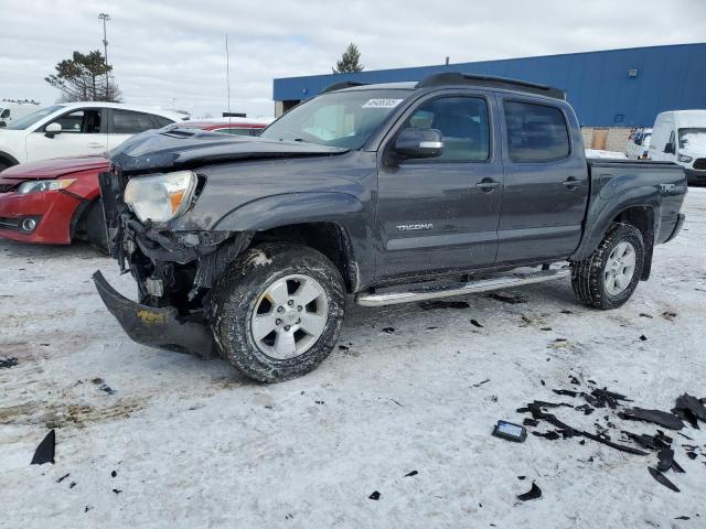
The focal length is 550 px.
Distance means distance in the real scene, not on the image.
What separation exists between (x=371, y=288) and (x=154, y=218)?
4.80ft

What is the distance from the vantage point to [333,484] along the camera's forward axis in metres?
2.38

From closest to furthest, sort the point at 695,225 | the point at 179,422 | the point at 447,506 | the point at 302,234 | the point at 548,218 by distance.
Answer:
1. the point at 447,506
2. the point at 179,422
3. the point at 302,234
4. the point at 548,218
5. the point at 695,225

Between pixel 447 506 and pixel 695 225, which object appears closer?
pixel 447 506

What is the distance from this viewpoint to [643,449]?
9.05ft

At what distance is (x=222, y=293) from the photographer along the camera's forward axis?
3.03 meters

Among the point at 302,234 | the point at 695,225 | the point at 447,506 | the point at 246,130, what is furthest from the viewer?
the point at 695,225

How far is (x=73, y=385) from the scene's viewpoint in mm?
3123

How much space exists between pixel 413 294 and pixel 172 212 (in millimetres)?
1664

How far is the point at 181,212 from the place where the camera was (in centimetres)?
283

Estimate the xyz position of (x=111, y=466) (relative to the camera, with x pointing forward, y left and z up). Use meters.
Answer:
(2.42, 1.06, -0.89)

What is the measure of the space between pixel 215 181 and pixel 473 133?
1.99 metres

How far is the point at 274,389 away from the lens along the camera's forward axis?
126 inches

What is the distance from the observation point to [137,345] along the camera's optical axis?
3705 mm

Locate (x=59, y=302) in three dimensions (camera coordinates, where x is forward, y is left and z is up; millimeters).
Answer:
(4500, 2399, -311)

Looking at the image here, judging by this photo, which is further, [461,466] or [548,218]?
[548,218]

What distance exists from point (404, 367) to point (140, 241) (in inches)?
70.1

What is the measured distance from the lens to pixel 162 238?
290 cm

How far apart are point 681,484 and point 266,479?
1.86 meters

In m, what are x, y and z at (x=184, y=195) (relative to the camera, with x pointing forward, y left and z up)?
(2.81, 0.86, 0.35)

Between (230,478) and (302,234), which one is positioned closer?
(230,478)

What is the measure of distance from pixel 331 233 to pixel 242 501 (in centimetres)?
167

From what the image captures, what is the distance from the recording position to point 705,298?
5559 mm
